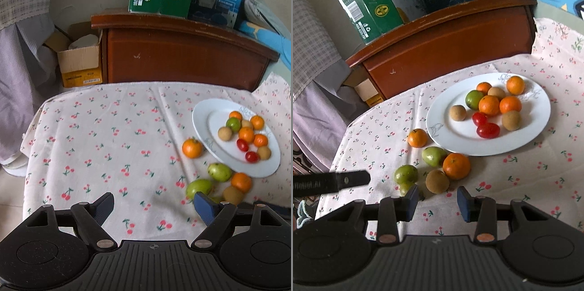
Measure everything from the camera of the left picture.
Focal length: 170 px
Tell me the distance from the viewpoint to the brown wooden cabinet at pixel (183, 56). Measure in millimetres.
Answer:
About 336 millimetres
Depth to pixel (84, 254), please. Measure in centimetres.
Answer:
About 5.0 centimetres
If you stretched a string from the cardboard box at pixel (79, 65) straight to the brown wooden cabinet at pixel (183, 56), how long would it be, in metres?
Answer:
About 0.294 metres
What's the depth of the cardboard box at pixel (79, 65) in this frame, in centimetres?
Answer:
About 42.4 centimetres
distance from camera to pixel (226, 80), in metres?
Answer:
About 0.399 metres
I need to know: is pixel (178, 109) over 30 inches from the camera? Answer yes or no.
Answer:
No
